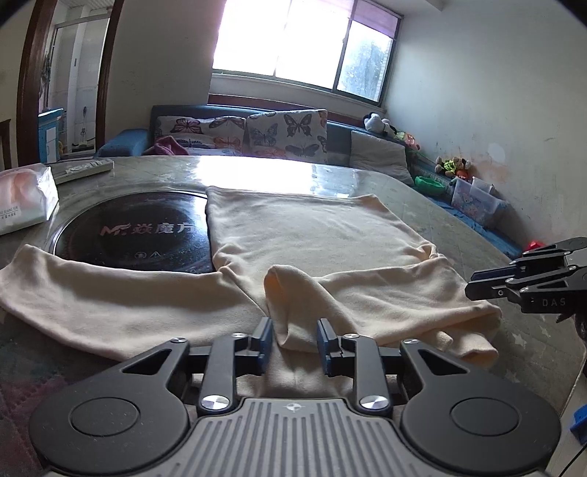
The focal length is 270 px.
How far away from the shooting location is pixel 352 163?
213.1 centimetres

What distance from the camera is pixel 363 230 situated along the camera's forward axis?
35.3cm

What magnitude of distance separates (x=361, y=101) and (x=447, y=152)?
1.207 m

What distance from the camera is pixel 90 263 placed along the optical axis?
7.94 inches

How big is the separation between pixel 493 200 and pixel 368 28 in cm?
240.6

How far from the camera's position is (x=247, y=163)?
550 mm

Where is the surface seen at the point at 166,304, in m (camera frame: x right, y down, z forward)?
(-0.093, 0.034, 0.179)

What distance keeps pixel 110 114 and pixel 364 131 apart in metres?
2.071

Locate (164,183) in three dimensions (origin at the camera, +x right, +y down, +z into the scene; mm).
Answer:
(-205, -117, 382)

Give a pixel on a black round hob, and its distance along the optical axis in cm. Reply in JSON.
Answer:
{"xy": [139, 231], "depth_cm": 26.2}

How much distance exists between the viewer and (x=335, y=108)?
2650mm

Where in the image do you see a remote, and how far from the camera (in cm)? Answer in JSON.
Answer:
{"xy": [83, 170], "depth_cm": 35.1}

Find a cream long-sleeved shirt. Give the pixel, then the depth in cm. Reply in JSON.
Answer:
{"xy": [312, 235], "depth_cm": 31.4}

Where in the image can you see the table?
(532, 338)

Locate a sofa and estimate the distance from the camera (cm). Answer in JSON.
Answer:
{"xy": [238, 112], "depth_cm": 171.2}

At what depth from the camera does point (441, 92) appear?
201.8cm

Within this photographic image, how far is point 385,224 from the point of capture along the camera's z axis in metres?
0.394

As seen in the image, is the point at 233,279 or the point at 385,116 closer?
the point at 233,279

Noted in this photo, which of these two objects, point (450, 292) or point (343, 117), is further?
point (343, 117)

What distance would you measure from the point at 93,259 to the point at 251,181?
0.300 m

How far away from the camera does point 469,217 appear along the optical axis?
175.3 centimetres

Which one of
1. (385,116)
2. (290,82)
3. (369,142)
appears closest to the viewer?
(369,142)
